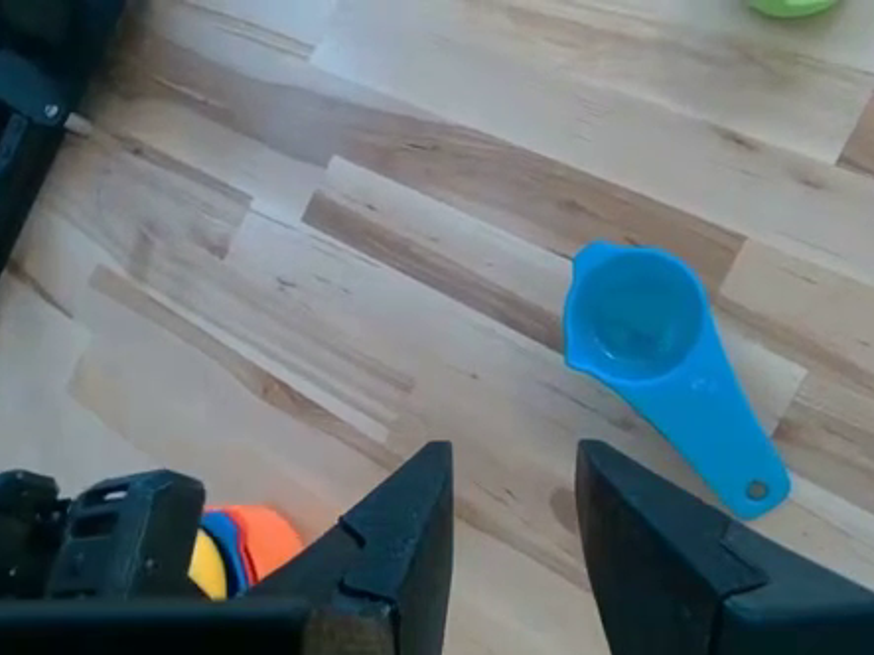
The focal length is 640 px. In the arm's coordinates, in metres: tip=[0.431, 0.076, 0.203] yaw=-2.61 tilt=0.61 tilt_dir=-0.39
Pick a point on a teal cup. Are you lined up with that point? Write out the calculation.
Teal cup: at (648, 336)
Where the gripper would land if it went straight down: (661, 444)
Offset right in the image ≈ -0.004 m
Offset up in the image ≈ 0.051 m
Image right, in the arm's axes = (cos(yaw), sin(yaw)) = (cos(-2.61), sin(-2.61)) = (-0.862, -0.507)
Image up, in the arm's axes = (-sin(yaw), cos(yaw)) = (0.507, -0.862)
Move = offset right * image right + offset up * image up = -0.004 * (-0.862, -0.507) + 0.051 * (0.507, -0.862) = (0.029, -0.042) m
Goal = tip + move = (0.431, 0.076) + (0.029, -0.042) = (0.460, 0.034) m
Length of the move = sqrt(0.029^2 + (-0.042)^2) = 0.051 m
Lined up (within 0.02 m)? 0.051 >= 0.02, so no
